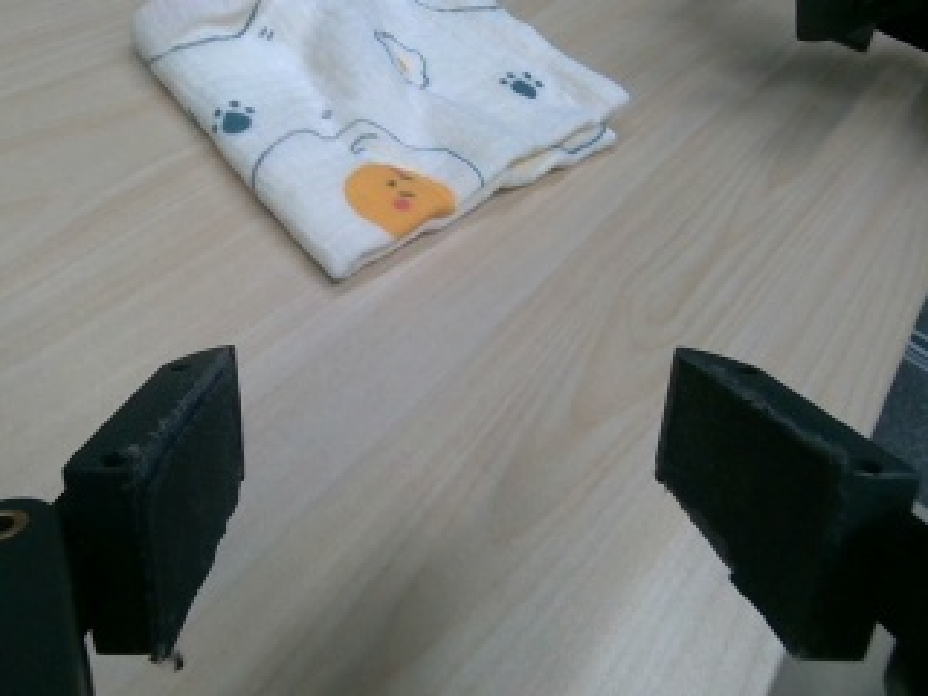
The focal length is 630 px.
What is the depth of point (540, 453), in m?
0.171
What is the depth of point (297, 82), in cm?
22.9
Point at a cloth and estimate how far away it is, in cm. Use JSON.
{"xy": [381, 108], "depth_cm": 22.8}
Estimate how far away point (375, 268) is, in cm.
20.1
